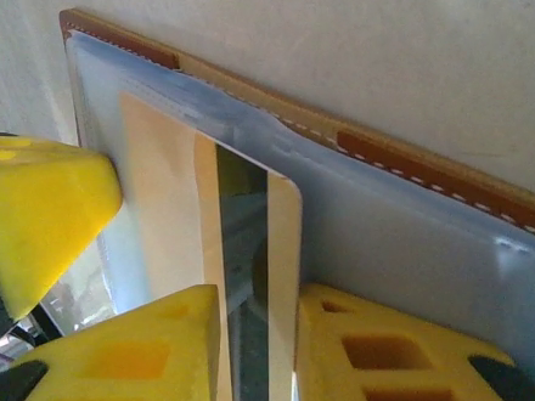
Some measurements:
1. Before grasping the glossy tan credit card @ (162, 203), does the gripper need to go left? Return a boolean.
true
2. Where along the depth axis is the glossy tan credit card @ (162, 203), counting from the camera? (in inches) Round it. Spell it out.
five inches
